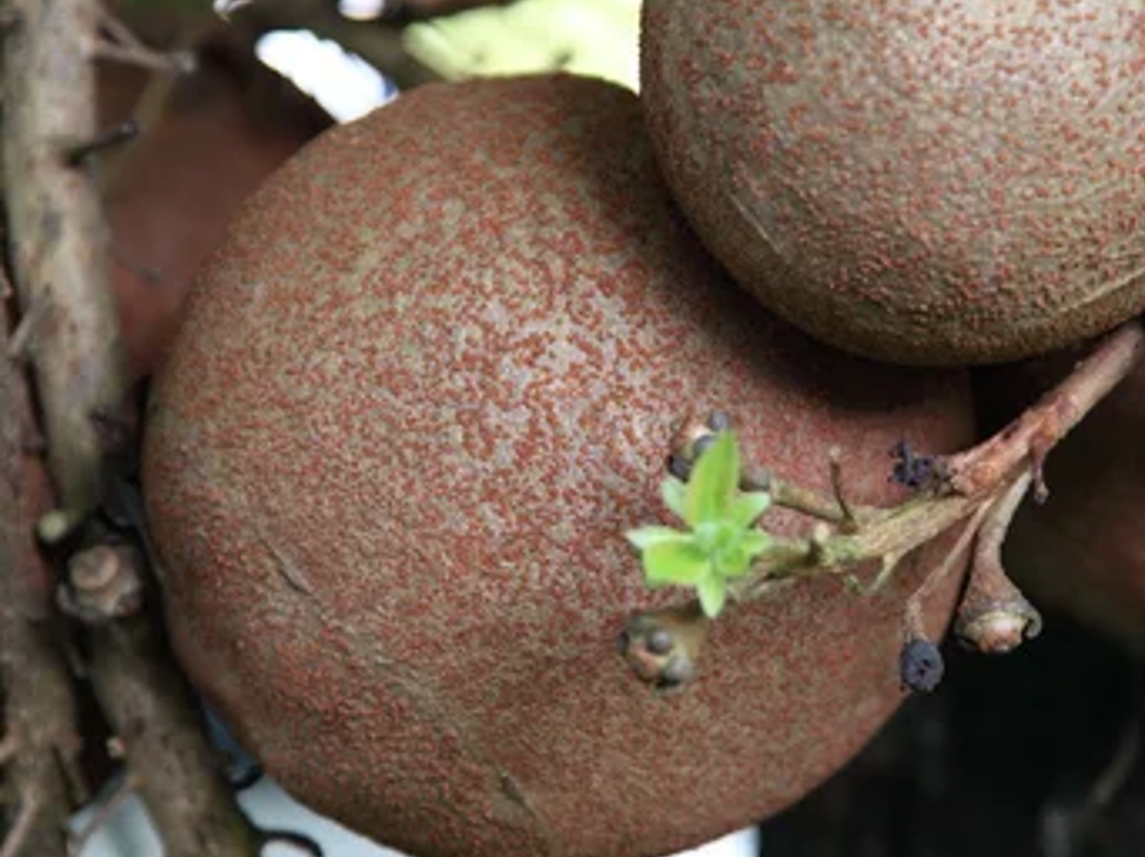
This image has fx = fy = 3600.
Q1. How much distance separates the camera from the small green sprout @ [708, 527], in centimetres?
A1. ~72.3 centimetres

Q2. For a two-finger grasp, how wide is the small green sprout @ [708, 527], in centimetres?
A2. ~3.1 centimetres

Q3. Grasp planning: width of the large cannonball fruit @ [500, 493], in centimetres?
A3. ~18.6 centimetres

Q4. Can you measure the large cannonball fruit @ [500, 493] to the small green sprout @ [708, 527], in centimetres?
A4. ~11.3 centimetres

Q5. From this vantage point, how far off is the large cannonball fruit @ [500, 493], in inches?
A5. ~32.5 inches

